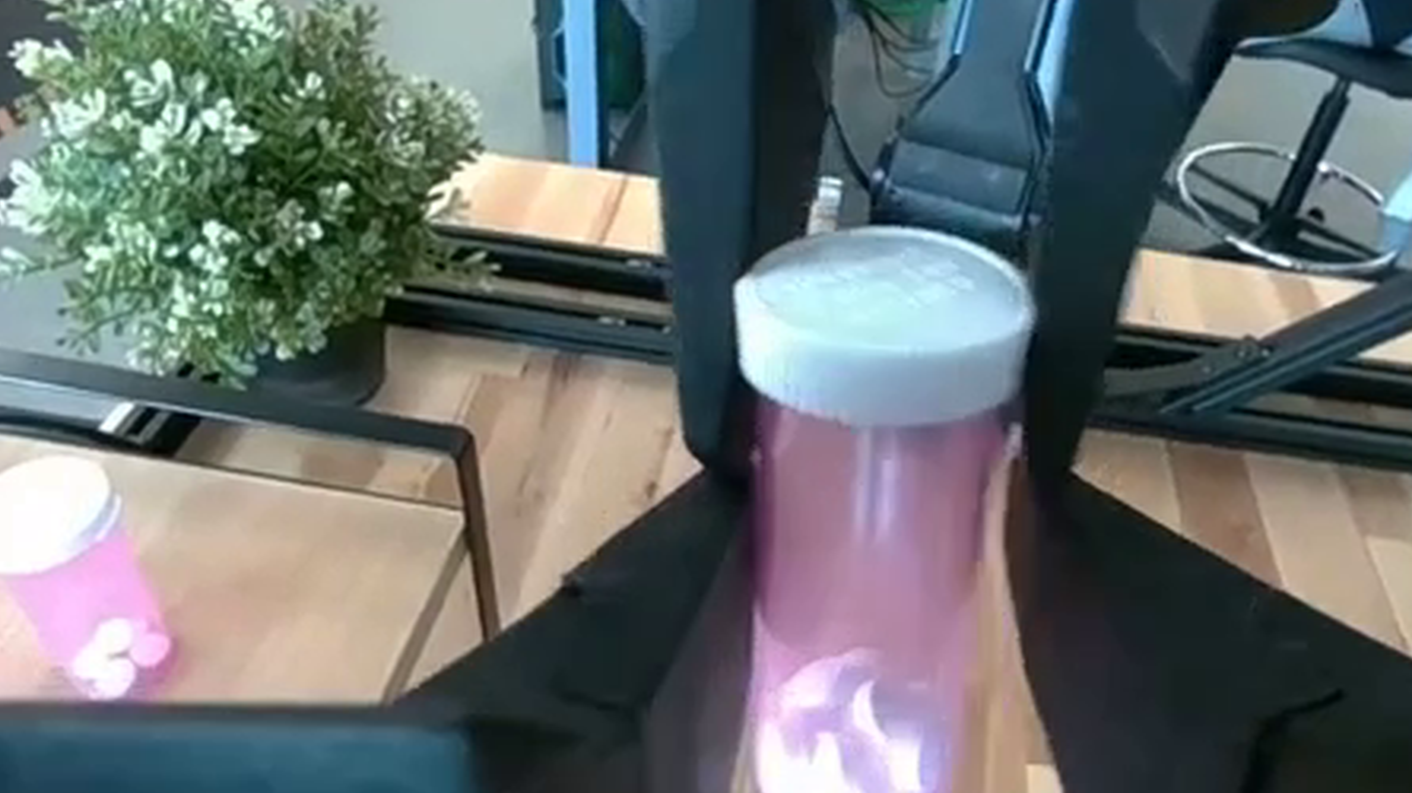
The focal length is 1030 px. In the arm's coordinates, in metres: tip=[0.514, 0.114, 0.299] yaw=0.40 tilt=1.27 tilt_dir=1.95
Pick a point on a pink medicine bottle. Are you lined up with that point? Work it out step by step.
Pink medicine bottle: at (880, 309)
Spot straight below the gripper: (901, 508)
Offset right in the picture ≈ -0.007 m
Offset up in the picture ≈ -0.003 m
Picture right, in the arm's axes = (cos(yaw), sin(yaw)) = (cos(0.40), sin(0.40)) = (0.921, 0.389)
Picture up, in the arm's axes = (-sin(yaw), cos(yaw)) = (-0.389, 0.921)
Move = offset right · picture right + offset up · picture up = -0.007 · (0.921, 0.389) + (-0.003) · (-0.389, 0.921) = (-0.005, -0.005) m
New position = tip + move = (0.514, 0.114) + (-0.005, -0.005) = (0.509, 0.109) m
Distance to move = √((-0.005)² + (-0.005)²) = 0.007 m
Lined up (within 0.02 m)? 0.007 < 0.02, so yes
